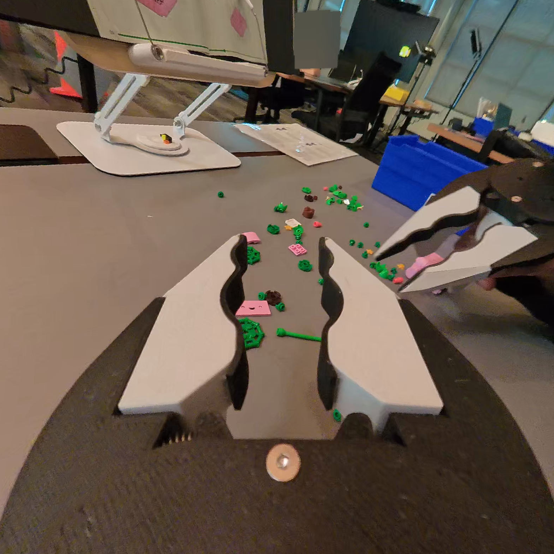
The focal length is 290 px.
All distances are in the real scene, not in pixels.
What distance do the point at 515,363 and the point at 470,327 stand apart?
0.171 feet

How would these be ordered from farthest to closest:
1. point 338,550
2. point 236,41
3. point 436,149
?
point 436,149
point 236,41
point 338,550

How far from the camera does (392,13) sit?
472.3 centimetres

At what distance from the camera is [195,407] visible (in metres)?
0.065

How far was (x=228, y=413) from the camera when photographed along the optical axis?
0.183 meters

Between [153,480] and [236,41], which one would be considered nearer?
[153,480]

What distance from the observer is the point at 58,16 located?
0.708 feet

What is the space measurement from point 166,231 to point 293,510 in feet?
0.964

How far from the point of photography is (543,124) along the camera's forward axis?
6.578 ft

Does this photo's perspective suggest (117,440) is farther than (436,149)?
No

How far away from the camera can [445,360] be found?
73 millimetres

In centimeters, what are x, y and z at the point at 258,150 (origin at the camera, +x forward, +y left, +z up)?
(57.8, 3.6, 26.0)

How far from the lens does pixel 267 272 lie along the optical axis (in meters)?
0.297

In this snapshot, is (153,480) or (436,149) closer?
(153,480)

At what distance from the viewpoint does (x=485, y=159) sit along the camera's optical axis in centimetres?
141.7

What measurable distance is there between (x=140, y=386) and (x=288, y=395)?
15.1 cm

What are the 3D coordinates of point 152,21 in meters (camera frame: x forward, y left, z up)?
(0.271, 0.119, 0.245)

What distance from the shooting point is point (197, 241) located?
0.304 m

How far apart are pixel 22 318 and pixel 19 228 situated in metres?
0.102

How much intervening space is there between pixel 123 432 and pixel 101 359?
0.074 ft

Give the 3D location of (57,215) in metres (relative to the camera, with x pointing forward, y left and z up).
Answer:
(0.274, 0.205, 0.059)

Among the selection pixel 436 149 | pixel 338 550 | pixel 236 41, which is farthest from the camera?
pixel 436 149
